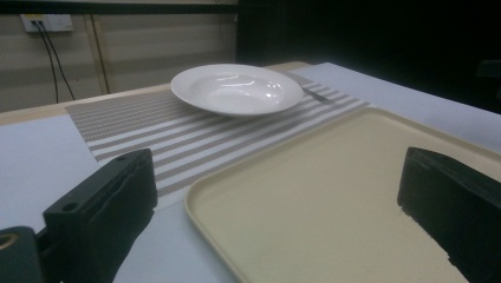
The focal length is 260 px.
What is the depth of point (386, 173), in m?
0.305
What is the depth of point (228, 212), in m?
0.235
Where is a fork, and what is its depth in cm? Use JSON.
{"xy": [319, 96], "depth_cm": 50.2}
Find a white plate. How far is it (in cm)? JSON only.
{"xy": [236, 89], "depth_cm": 47.3}
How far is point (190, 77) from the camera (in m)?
0.445
